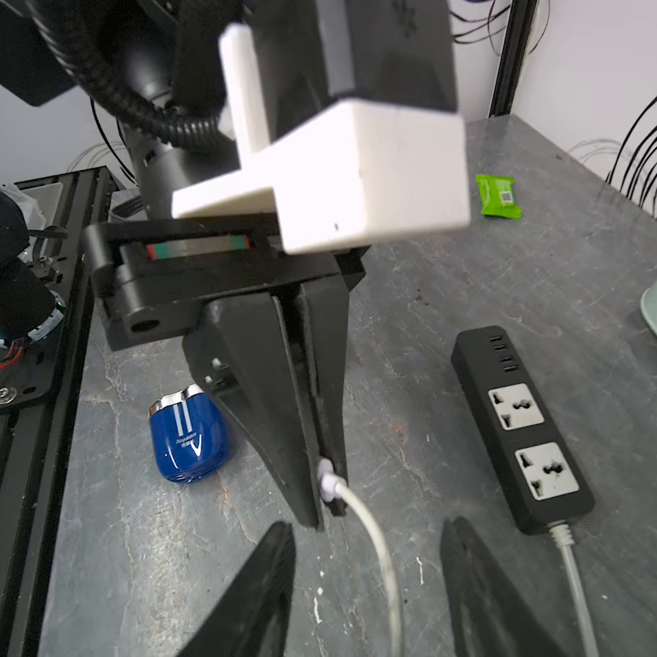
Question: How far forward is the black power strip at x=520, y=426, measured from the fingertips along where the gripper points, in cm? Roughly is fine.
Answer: About 16 cm

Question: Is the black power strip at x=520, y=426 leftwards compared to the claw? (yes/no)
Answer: No

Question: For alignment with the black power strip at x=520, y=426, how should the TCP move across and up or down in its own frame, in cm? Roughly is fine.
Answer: Right: 12 cm / down: 11 cm

